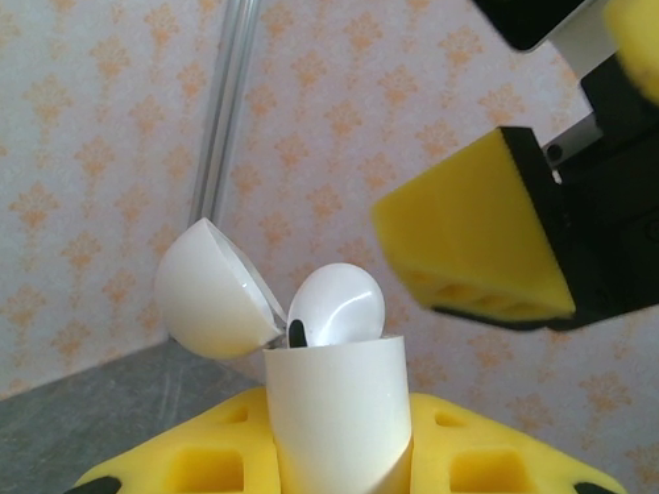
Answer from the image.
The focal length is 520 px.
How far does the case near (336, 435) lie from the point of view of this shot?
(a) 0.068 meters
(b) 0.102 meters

(a) 0.068 meters

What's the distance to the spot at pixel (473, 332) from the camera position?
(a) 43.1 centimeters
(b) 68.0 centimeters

(b) 68.0 centimeters

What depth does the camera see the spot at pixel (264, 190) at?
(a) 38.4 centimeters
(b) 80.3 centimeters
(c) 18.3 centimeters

(b) 80.3 centimeters

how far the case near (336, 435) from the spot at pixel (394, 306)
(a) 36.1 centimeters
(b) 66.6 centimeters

(b) 66.6 centimeters

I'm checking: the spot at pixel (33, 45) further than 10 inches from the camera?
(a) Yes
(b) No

(a) Yes

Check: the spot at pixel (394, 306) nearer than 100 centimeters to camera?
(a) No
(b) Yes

(b) Yes

